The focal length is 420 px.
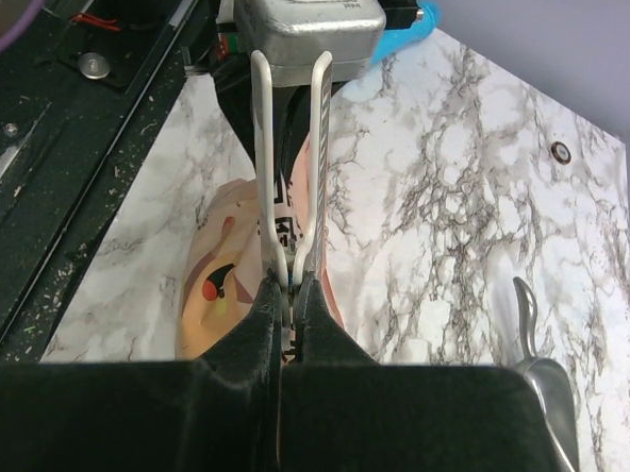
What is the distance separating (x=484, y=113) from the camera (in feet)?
2.07

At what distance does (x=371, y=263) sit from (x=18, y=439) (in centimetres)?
45.6

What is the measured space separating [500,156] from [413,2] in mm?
536

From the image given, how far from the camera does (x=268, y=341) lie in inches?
3.62

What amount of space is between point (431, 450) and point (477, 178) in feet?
1.98

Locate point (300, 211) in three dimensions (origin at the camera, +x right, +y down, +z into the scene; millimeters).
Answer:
(-11, -20, 328)

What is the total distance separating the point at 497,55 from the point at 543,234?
31.7 cm

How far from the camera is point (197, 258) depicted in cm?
32.9

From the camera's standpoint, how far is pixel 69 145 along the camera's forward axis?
392 millimetres

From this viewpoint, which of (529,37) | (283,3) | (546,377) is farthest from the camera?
(529,37)

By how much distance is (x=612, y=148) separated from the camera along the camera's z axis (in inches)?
29.00

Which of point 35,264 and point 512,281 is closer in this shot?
point 35,264

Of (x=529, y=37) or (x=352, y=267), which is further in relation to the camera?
(x=529, y=37)

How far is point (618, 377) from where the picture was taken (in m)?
0.57

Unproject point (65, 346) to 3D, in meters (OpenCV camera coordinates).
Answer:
(-0.207, 0.091, 0.342)

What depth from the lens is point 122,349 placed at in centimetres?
35.8

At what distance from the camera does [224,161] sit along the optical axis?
1.465 ft

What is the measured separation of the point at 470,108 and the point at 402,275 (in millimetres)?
303

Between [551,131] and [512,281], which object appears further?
[551,131]

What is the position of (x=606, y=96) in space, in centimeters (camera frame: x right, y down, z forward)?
(50.7, -24.4, 72.3)

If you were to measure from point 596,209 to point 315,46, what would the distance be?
0.70 meters

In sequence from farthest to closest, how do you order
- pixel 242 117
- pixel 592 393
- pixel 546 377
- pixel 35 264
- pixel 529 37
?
1. pixel 529 37
2. pixel 592 393
3. pixel 546 377
4. pixel 35 264
5. pixel 242 117

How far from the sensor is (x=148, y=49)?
1.468 ft
